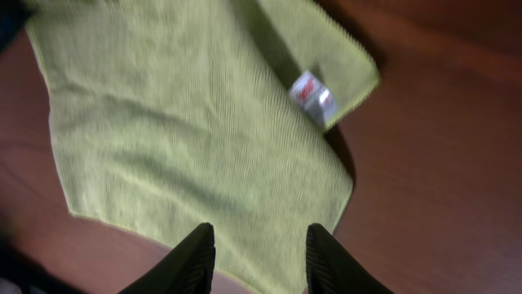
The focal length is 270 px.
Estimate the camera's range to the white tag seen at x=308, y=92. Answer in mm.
~193 mm
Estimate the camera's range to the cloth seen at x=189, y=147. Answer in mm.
~240 mm
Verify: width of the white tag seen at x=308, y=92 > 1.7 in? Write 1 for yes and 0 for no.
0
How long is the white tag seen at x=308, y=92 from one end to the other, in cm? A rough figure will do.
~4 cm
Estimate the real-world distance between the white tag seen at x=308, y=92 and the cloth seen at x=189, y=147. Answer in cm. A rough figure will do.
~12 cm
